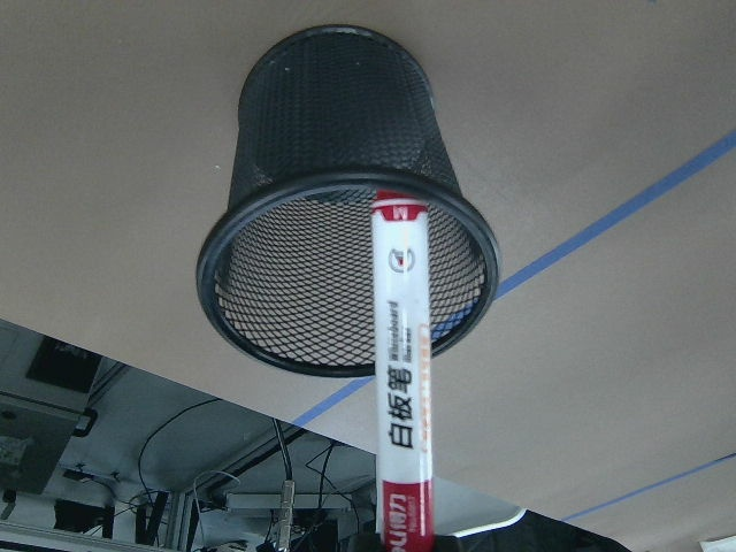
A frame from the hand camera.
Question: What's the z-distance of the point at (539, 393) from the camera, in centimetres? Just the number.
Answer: 43.6

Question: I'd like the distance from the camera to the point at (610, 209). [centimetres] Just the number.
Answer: 29.3

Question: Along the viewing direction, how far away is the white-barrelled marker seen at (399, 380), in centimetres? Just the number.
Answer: 11.8

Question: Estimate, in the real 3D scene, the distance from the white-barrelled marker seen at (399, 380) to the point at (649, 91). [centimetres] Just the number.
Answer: 20.2

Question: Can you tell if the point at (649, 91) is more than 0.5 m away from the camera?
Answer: no

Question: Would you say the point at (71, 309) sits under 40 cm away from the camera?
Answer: yes

